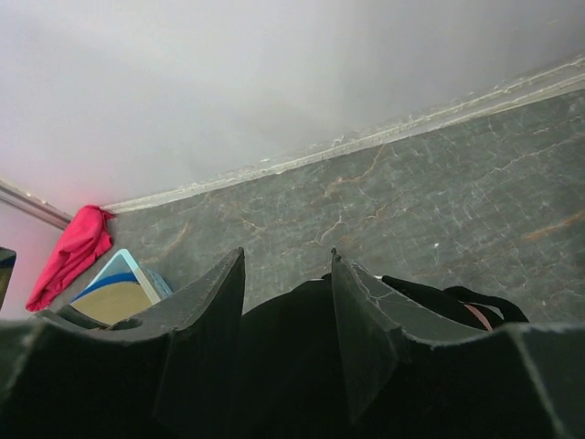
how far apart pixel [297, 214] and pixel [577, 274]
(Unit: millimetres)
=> 310 mm
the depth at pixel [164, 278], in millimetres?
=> 566 mm
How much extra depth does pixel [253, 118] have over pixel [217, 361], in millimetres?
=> 385 mm
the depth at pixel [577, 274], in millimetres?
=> 306 mm
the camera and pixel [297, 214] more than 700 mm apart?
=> no
